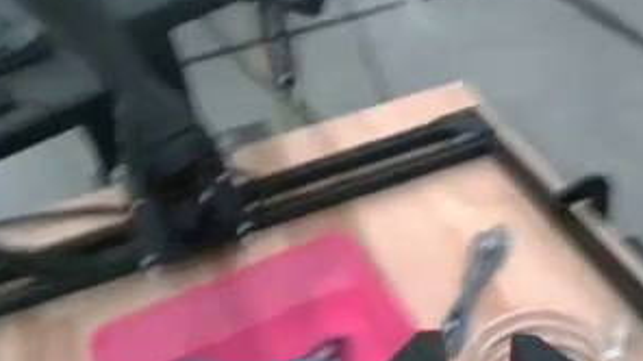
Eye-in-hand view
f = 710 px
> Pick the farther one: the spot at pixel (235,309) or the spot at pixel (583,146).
The spot at pixel (583,146).
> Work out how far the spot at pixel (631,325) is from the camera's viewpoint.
24.4 in.
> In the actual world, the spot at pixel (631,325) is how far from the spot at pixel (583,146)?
73.1 in.
